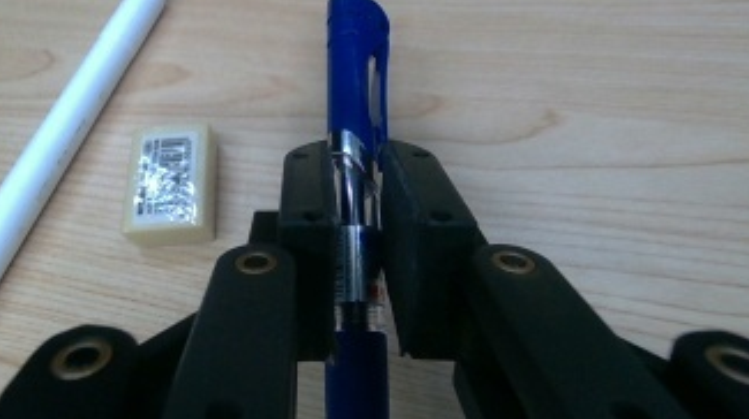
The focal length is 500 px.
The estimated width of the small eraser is 2.4 centimetres.
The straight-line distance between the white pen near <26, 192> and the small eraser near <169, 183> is 4.3 centimetres.
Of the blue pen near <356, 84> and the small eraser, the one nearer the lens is the blue pen.
